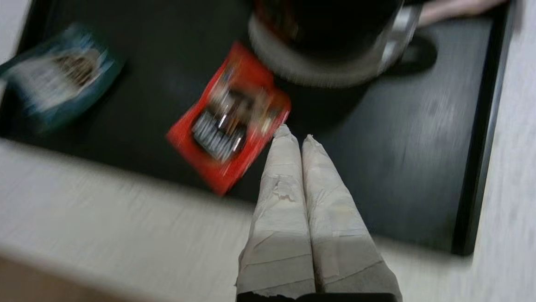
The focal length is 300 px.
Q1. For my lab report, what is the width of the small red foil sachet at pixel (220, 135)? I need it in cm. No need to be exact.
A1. 8 centimeters, roughly.

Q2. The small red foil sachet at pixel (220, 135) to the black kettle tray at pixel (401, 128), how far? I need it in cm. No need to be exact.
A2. It's about 11 centimeters.

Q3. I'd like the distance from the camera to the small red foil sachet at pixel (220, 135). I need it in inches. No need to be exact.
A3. That's 8 inches.

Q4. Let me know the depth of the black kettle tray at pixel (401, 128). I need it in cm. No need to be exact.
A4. Around 17 centimeters.

